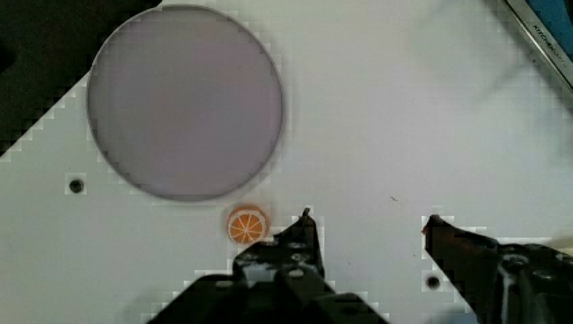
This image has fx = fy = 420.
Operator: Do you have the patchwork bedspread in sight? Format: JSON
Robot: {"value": false}
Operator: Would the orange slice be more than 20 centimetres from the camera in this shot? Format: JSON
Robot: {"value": true}
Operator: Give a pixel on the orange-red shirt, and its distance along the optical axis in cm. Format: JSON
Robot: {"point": null, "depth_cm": null}
